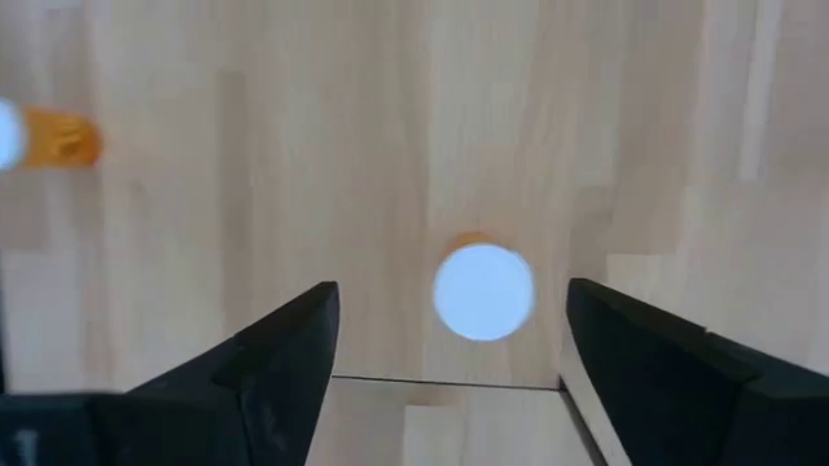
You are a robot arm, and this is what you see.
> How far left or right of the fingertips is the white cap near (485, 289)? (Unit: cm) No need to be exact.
I'd say 2 centimeters right.
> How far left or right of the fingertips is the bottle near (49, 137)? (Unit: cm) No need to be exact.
I'd say 25 centimeters left.
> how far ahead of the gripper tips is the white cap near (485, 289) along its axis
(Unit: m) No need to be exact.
About 0.08 meters along the axis.
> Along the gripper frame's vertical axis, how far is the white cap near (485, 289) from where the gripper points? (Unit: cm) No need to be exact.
You'd move 4 centimeters down.
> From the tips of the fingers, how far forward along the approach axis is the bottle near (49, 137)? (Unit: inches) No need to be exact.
Around 7 inches to go.
